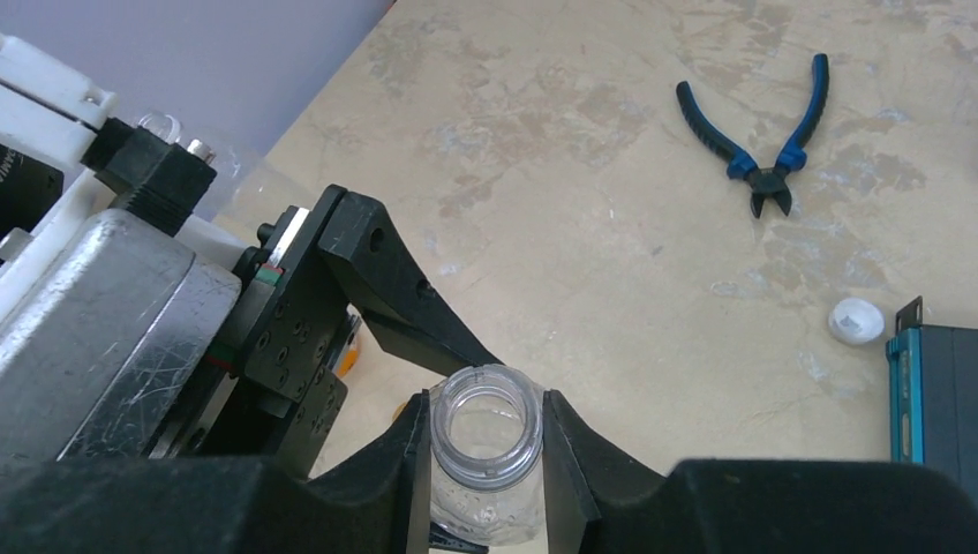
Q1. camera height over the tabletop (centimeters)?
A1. 40.5

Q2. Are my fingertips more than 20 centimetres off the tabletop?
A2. Yes.

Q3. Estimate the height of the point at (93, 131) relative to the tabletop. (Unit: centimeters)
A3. 36.2

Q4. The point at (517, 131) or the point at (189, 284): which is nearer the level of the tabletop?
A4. point at (517, 131)

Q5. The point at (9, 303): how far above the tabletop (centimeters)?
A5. 36.4

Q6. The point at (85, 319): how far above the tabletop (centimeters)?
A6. 36.0

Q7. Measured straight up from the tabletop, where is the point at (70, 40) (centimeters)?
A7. 20.5

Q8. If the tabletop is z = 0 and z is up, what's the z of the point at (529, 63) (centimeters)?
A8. 0.0

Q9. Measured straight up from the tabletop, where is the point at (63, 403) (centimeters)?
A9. 35.8

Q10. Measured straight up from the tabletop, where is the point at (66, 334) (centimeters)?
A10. 36.1

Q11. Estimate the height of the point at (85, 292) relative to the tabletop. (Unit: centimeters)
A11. 36.1

